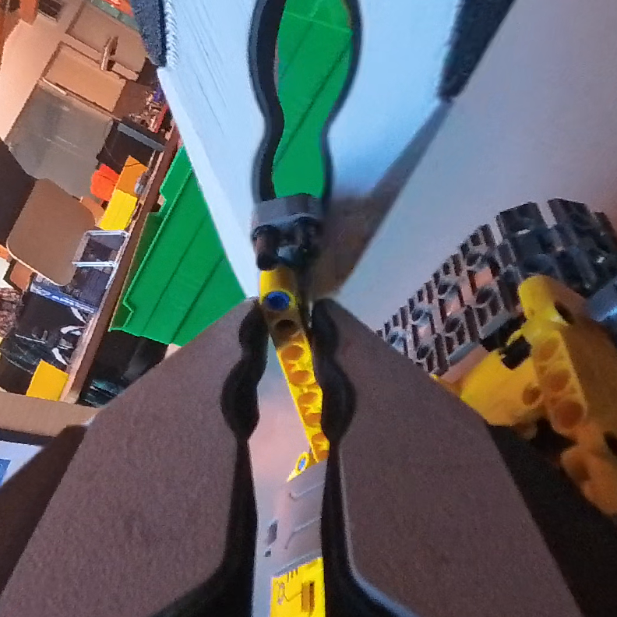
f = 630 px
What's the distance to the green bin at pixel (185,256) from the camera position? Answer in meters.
0.489m

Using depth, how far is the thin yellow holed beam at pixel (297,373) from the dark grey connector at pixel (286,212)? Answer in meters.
0.038m

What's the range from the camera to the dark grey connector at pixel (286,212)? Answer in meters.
0.131m

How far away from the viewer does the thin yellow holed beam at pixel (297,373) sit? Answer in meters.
0.145m

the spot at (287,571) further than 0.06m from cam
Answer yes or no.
Yes

